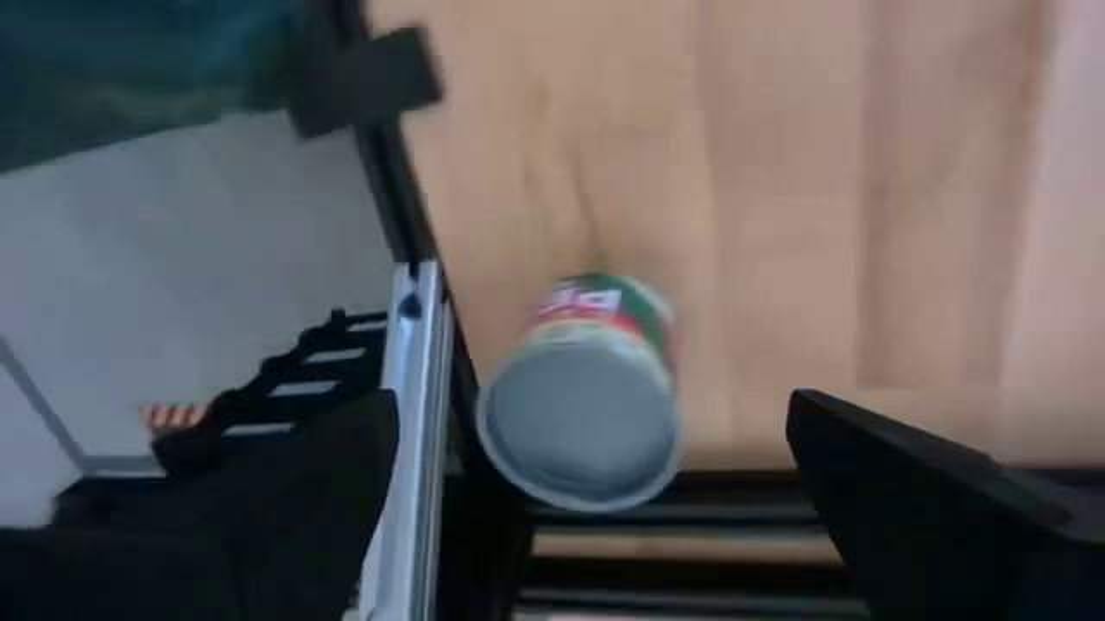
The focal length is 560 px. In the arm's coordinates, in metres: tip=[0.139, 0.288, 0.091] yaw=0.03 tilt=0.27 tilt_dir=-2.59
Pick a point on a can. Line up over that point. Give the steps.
Can: at (577, 411)
Spot straight below the gripper: (648, 234)
Offset right in the image: about -0.013 m
Offset up in the image: about -0.038 m
Image right, in the arm's axes = (cos(yaw), sin(yaw)) = (cos(0.03), sin(0.03)) = (1.000, 0.030)
Image up, in the arm's axes = (-sin(yaw), cos(yaw)) = (-0.030, 1.000)
Move = offset right * image right + offset up * image up = -0.013 * (1.000, 0.030) + (-0.038) * (-0.030, 1.000) = (-0.012, -0.038) m
New position = tip + move = (0.139, 0.288) + (-0.012, -0.038) = (0.127, 0.250) m
Distance to move = sqrt((-0.012)^2 + (-0.038)^2) = 0.040 m
Lined up before the move (within 0.02 m)? 0.040 >= 0.02, so no
